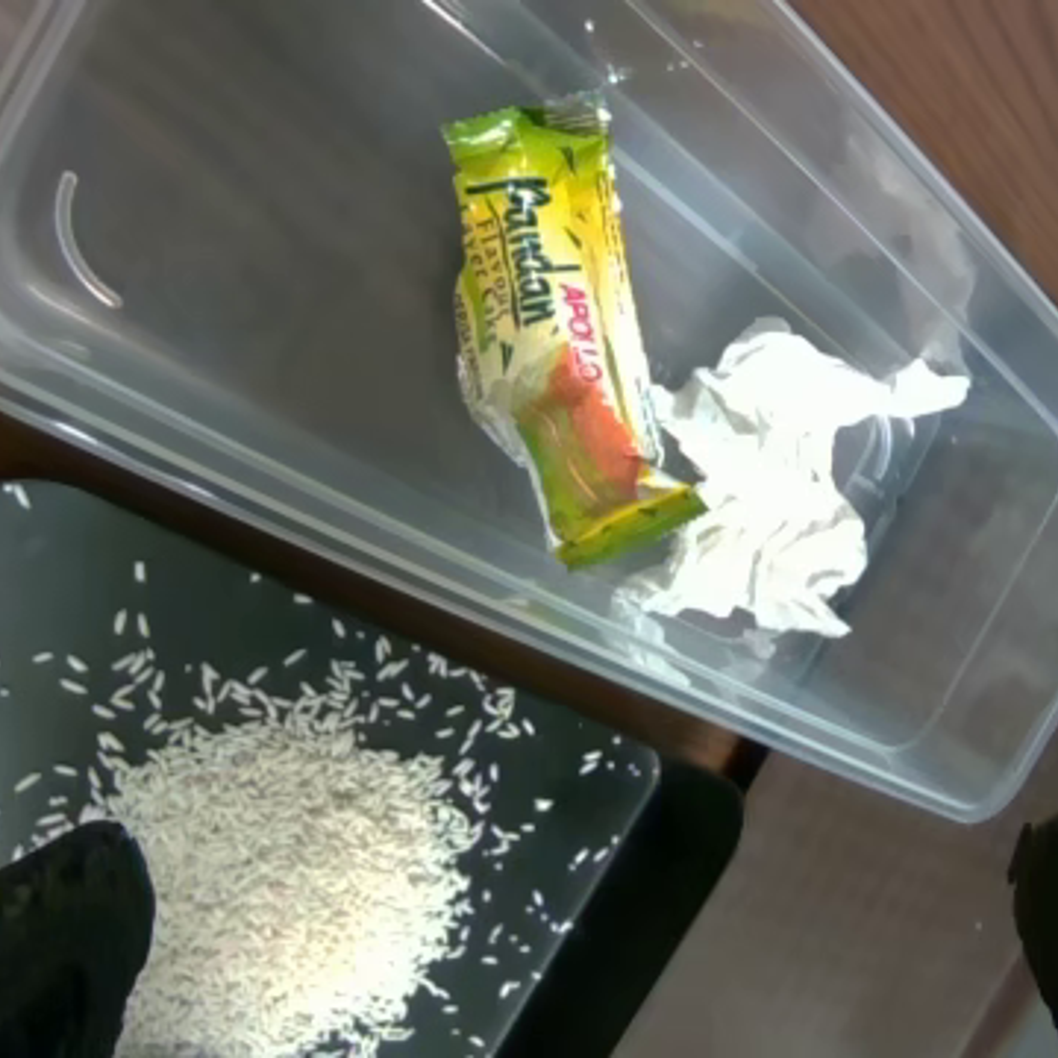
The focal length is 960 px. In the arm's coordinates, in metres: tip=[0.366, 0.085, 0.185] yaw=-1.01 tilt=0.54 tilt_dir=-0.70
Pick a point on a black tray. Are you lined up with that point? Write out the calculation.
Black tray: pixel (10, 574)
Where the gripper would land: (222, 474)
Gap right in the image ~ -0.052 m
Gap up in the image ~ -0.022 m
Image right, in the arm's axes = (cos(yaw), sin(yaw)) = (cos(-1.01), sin(-1.01)) = (0.532, -0.847)
Image up, in the arm's axes = (-sin(yaw), cos(yaw)) = (0.847, 0.532)
Move = gap right * image right + gap up * image up = -0.052 * (0.532, -0.847) + (-0.022) * (0.847, 0.532) = (-0.046, 0.032) m
New position = tip + move = (0.366, 0.085) + (-0.046, 0.032) = (0.320, 0.117) m
Distance to move = sqrt((-0.046)**2 + 0.032**2) = 0.056 m
Lined up (within 0.02 m)? 0.056 >= 0.02, so no
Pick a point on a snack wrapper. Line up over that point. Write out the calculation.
Snack wrapper: pixel (551, 342)
Where the gripper would land: (222, 474)
Gap right in the image ~ 0.086 m
Gap up in the image ~ 0.032 m
Image right, in the arm's axes = (cos(yaw), sin(yaw)) = (cos(-1.01), sin(-1.01)) = (0.532, -0.847)
Image up, in the arm's axes = (-sin(yaw), cos(yaw)) = (0.847, 0.532)
Move = gap right * image right + gap up * image up = 0.086 * (0.532, -0.847) + 0.032 * (0.847, 0.532) = (0.073, -0.056) m
New position = tip + move = (0.366, 0.085) + (0.073, -0.056) = (0.439, 0.029) m
Distance to move = sqrt(0.073**2 + (-0.056)**2) = 0.092 m
Lined up to begin with (within 0.02 m)? 0.092 >= 0.02, so no
